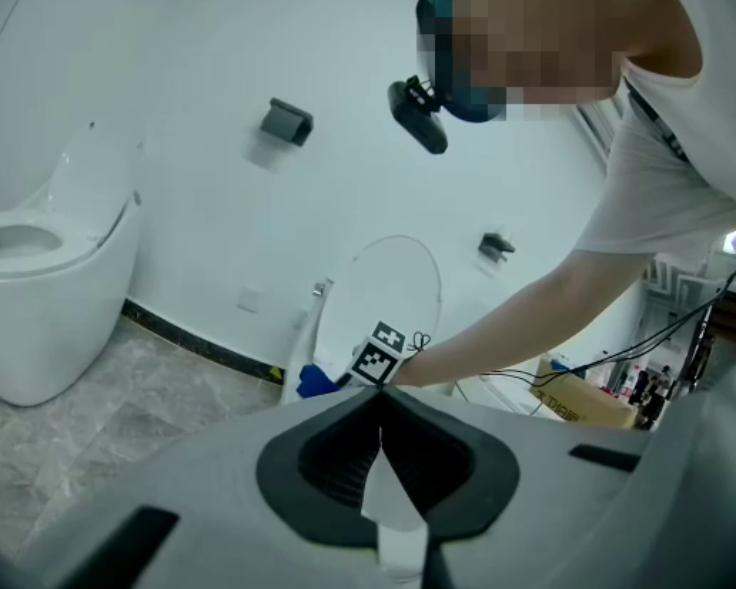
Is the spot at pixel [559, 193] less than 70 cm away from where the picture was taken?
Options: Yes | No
No
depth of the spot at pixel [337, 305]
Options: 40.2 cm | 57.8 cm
57.8 cm
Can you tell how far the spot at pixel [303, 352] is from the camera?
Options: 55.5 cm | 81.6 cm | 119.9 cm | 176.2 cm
55.5 cm
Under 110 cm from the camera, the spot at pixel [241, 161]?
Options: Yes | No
Yes
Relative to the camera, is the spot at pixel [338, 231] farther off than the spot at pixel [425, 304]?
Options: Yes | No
Yes
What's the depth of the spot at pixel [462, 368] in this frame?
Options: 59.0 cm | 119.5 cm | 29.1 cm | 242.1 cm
29.1 cm
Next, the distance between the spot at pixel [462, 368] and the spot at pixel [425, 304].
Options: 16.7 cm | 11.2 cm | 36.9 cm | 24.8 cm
36.9 cm
